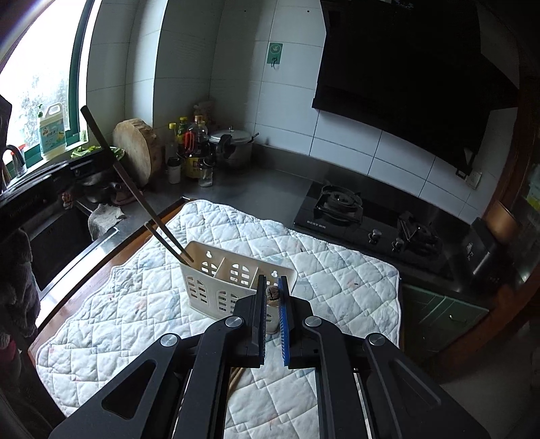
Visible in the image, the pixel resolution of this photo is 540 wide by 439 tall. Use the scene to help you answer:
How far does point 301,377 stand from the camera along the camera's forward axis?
31.2 cm

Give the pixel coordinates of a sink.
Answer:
[61, 236]

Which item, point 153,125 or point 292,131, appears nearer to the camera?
point 153,125

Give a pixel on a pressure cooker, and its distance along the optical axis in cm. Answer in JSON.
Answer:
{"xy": [233, 145], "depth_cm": 89.7}

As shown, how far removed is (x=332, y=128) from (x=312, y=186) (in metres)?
0.322

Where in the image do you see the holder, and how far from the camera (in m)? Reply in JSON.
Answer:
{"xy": [216, 280], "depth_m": 0.301}

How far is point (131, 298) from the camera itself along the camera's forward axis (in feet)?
1.231

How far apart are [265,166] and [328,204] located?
18.22 inches

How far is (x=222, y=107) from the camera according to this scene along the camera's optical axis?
1.034 m

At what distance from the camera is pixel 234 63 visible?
0.858 m

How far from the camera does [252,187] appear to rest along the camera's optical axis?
904 millimetres

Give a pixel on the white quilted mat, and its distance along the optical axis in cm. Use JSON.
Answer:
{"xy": [338, 270], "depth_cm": 54.4}

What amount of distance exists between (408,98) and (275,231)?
0.834 metres

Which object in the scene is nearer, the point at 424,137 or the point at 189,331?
the point at 189,331

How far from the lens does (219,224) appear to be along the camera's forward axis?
2.063 feet

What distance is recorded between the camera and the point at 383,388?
4.3 cm

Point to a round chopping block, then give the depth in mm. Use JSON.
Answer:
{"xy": [135, 152], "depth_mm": 662}

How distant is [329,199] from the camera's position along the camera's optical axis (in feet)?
2.738

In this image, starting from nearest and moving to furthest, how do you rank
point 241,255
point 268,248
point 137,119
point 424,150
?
point 241,255, point 268,248, point 137,119, point 424,150

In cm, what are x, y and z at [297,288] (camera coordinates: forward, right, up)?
(48.0, 6.9, -13.9)

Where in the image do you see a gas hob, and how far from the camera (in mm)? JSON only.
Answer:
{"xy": [371, 216], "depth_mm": 885}

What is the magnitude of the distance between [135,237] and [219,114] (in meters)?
0.865

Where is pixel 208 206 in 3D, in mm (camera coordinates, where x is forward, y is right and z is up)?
(694, -208, 82)
